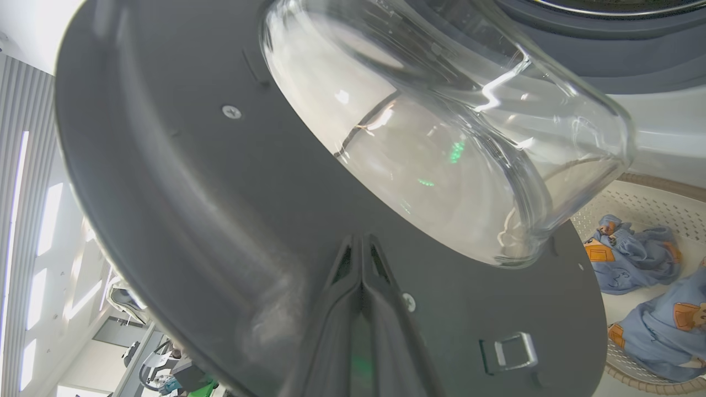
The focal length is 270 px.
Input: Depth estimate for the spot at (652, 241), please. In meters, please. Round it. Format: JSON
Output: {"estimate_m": 0.33}
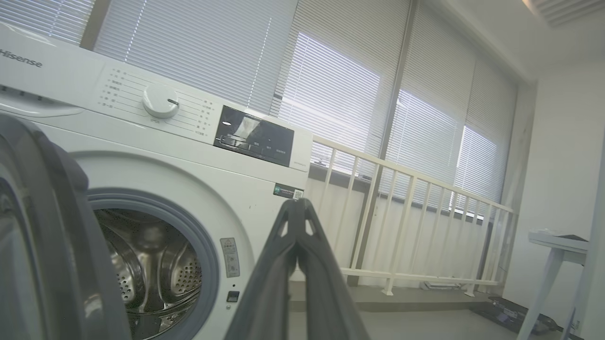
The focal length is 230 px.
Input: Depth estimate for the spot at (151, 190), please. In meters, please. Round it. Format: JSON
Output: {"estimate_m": 0.36}
